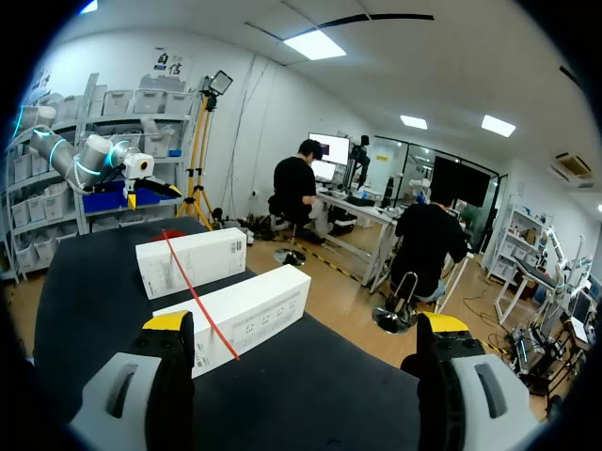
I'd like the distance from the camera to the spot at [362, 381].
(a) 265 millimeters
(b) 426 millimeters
a
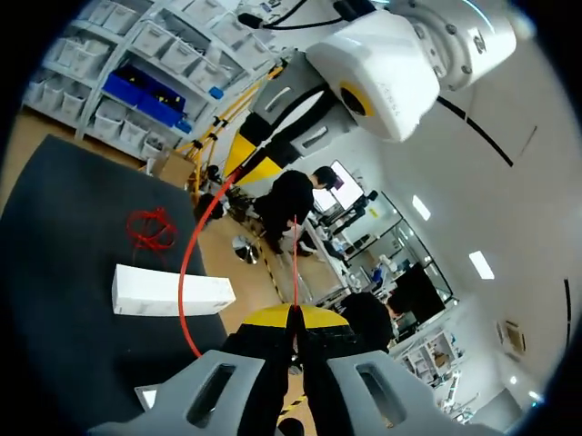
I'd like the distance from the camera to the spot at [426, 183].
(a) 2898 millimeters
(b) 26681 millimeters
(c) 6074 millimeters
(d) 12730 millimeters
a
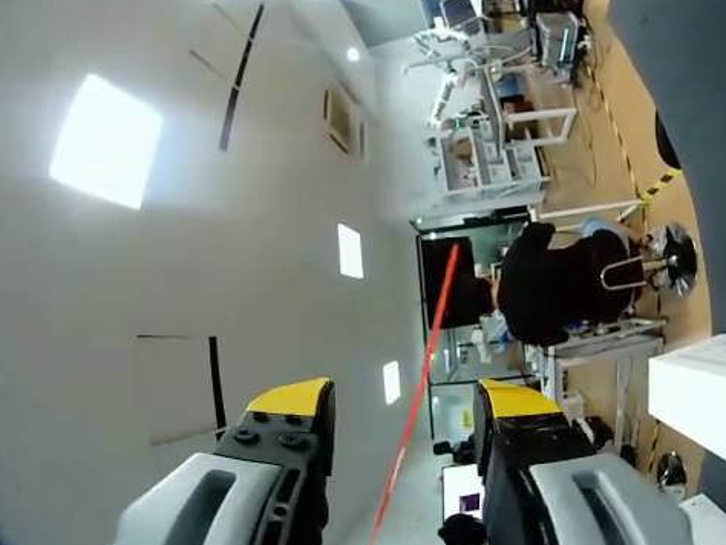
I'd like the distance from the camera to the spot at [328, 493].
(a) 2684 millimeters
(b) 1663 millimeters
a
